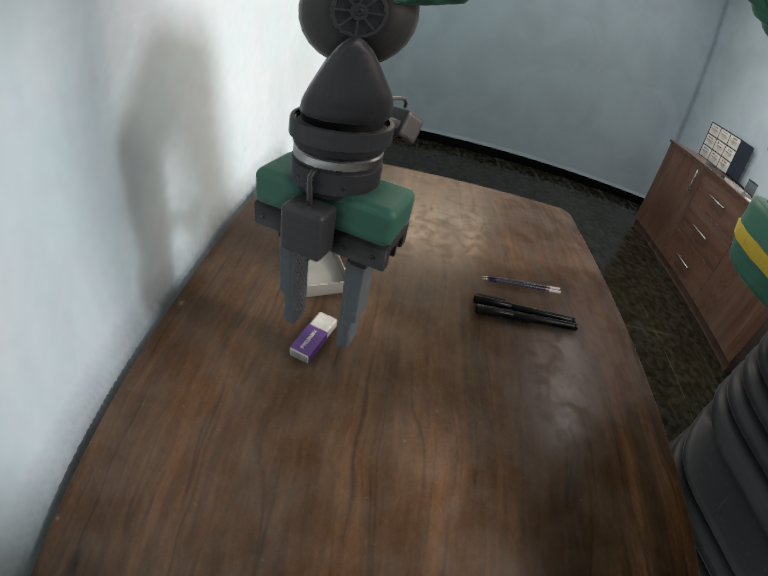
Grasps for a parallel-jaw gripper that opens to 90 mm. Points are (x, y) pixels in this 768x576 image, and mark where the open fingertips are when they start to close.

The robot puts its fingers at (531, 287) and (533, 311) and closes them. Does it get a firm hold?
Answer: No

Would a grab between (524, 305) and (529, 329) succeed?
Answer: Yes

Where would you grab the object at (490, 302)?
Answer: [[523, 303], [525, 330]]

